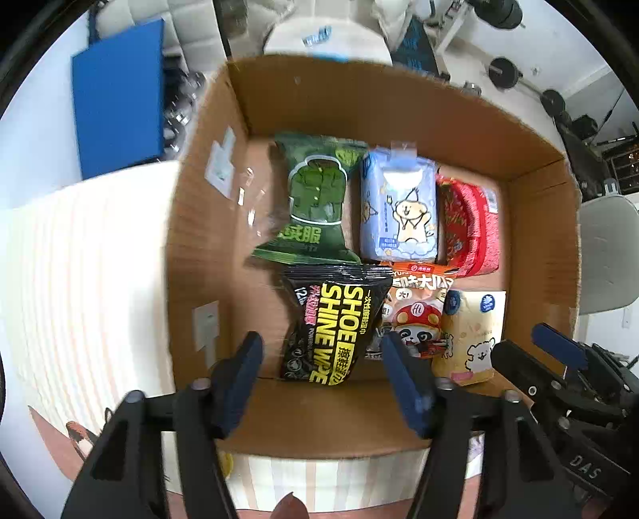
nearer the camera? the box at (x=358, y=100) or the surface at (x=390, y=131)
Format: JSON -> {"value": "box at (x=358, y=100)"}
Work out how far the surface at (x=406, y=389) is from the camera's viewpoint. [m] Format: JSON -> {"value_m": 0.075}
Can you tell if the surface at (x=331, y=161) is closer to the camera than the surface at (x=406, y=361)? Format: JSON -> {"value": false}
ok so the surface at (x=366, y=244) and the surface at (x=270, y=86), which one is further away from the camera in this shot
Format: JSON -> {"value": "surface at (x=366, y=244)"}
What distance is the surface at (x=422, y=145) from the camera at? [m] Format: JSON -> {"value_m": 0.196}
